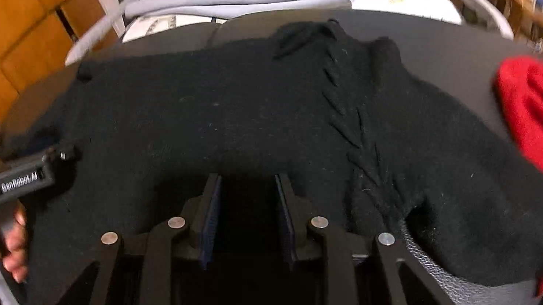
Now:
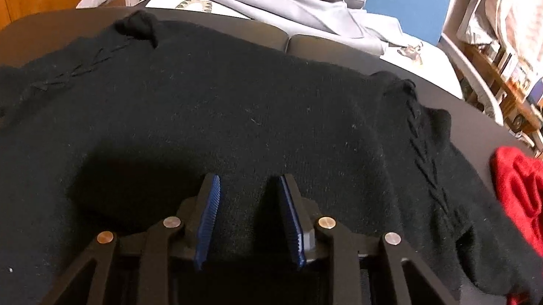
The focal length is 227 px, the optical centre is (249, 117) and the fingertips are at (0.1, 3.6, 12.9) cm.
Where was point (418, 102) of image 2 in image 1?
[340, 42]
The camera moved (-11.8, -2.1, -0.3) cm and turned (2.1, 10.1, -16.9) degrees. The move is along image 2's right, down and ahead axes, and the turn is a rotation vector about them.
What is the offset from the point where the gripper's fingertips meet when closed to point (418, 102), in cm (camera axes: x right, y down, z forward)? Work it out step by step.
In image 1: (340, 42)
Lens distortion: too large to triangulate
Estimated depth ≈ 19.5 cm
Right of the camera ≈ 18.2 cm
Down from the camera ≈ -1.6 cm
From the fingertips = (right, down, depth) - fingertips = (18.2, -1.6, 19.5) - (0.1, 3.6, 12.9) = (18.1, -5.2, 6.6) cm
Would closing now pinch that exact spot? no
